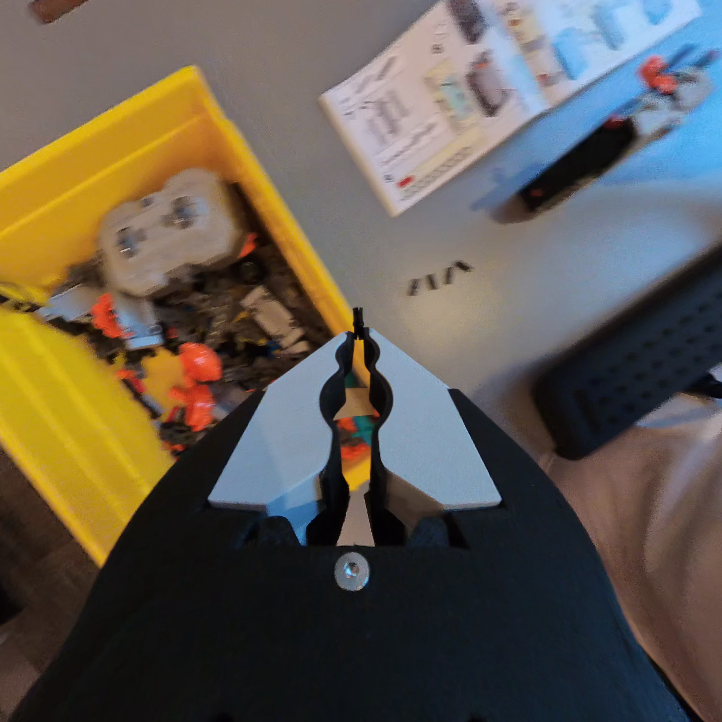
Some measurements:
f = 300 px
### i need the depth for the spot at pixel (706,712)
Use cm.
24.5 centimetres

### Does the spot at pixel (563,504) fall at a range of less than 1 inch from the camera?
No

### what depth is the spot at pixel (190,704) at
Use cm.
3.8 centimetres

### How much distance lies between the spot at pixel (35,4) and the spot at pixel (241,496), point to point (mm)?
453 millimetres

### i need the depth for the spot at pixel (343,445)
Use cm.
25.9 centimetres

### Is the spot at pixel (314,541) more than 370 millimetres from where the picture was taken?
No

